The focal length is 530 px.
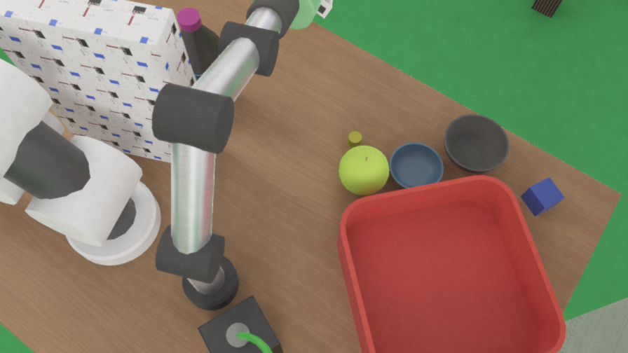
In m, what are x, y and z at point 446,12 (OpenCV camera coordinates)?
(0.479, -0.593, 1.920)

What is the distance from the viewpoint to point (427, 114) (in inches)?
34.44

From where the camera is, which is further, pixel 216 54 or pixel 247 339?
pixel 216 54

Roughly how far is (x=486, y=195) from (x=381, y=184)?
0.155 m

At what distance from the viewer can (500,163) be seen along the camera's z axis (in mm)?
795

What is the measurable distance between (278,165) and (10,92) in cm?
39.3

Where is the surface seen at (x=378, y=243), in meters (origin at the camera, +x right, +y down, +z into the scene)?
(0.095, 0.098, 0.778)

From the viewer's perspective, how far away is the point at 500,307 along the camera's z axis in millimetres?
741

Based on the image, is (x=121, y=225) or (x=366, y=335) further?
(x=121, y=225)

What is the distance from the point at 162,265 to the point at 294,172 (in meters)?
0.294

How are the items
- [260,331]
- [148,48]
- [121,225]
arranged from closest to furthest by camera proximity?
[148,48] → [260,331] → [121,225]

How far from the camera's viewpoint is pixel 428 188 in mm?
732

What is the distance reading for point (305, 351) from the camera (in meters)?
0.717

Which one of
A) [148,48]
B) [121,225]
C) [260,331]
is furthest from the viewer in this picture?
[121,225]

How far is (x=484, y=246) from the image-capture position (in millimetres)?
778

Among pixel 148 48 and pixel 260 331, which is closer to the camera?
pixel 148 48

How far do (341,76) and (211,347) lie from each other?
0.495m

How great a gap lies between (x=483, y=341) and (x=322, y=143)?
0.375m

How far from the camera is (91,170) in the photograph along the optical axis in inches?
25.30

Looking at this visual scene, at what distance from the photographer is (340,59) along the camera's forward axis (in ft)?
3.017

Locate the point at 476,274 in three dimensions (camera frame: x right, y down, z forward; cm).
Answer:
(23.3, 14.0, 76.1)

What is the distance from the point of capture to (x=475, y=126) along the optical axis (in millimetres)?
844

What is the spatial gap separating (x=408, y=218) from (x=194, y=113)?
41.7 centimetres
